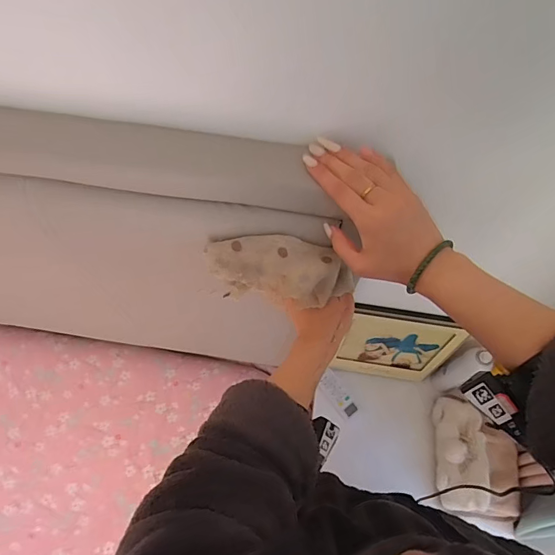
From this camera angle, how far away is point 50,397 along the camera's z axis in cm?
95.6

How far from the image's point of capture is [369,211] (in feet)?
1.25

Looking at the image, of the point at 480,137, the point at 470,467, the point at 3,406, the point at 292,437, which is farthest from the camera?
the point at 3,406

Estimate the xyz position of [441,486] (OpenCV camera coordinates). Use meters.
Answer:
(0.349, 0.445, 0.856)

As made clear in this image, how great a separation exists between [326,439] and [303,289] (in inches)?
6.50

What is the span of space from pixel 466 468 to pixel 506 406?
2.072ft

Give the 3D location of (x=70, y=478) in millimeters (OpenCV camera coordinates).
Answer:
(-455, 442, 884)

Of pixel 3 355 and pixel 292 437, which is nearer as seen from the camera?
pixel 292 437

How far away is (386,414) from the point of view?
0.96 metres

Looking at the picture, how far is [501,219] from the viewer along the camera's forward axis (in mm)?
898

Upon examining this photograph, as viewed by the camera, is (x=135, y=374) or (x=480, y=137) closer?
(x=480, y=137)

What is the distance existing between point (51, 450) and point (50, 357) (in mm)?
217

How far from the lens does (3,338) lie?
1010mm

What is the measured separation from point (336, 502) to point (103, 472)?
0.63 metres

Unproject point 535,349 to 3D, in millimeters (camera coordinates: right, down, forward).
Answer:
(206, 57, 321)

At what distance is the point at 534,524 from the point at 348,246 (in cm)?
80.1

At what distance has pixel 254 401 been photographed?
1.277 feet

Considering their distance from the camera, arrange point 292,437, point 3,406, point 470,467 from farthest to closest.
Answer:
point 3,406, point 470,467, point 292,437

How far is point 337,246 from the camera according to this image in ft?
1.38

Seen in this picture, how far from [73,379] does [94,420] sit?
0.388ft

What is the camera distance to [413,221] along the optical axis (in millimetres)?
382

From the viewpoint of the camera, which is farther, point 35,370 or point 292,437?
point 35,370

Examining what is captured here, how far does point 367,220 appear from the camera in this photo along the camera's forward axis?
0.38 m
